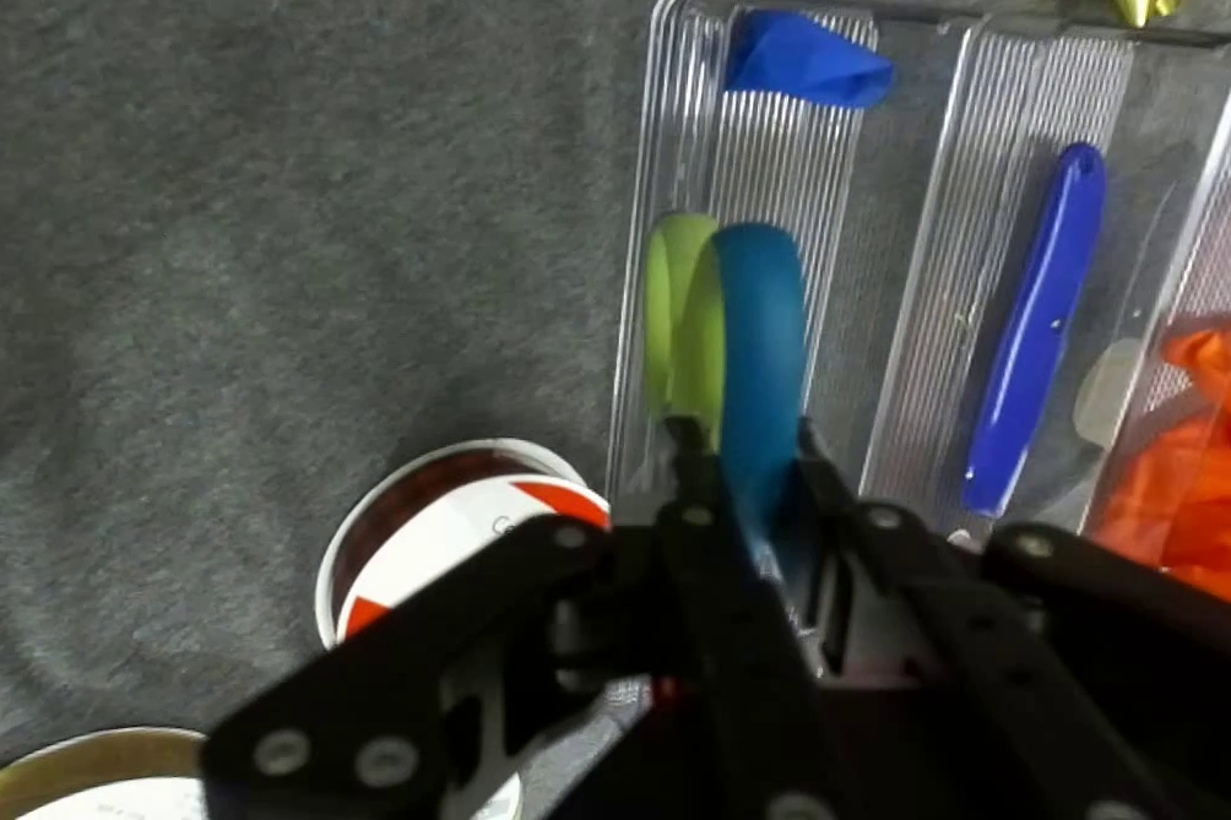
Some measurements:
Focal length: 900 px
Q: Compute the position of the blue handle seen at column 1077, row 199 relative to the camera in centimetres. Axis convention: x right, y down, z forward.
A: (16.3, -6.1, 29.7)
